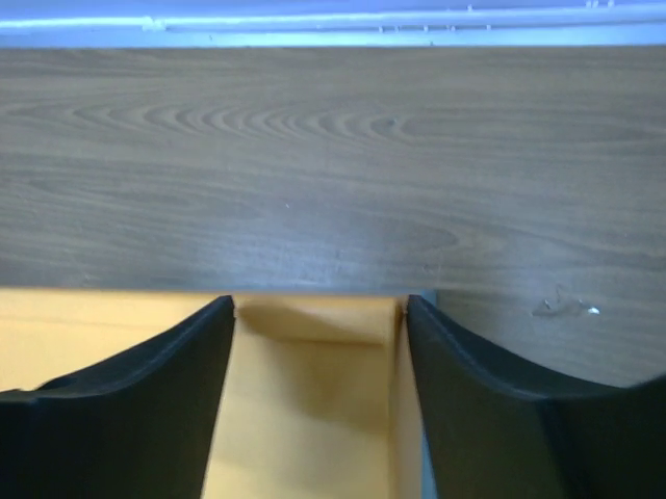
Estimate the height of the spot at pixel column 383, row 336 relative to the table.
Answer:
It's 152 millimeters up.
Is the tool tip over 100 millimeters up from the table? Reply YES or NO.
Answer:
YES
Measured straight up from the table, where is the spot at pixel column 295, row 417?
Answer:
Its height is 148 millimeters.
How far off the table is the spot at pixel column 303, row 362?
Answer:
Its height is 150 millimeters.
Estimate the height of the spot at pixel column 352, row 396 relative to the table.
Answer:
It's 150 millimeters up.
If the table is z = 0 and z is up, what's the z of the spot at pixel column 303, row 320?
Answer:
Its height is 152 millimeters.
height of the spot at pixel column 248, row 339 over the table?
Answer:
It's 150 millimeters up.
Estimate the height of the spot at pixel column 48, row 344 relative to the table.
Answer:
It's 145 millimeters up.
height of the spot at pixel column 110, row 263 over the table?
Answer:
Its height is 0 millimeters.
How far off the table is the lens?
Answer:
It's 286 millimeters up.
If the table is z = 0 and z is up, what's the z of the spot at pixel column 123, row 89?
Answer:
Its height is 0 millimeters.
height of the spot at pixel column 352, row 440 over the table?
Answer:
Its height is 149 millimeters.
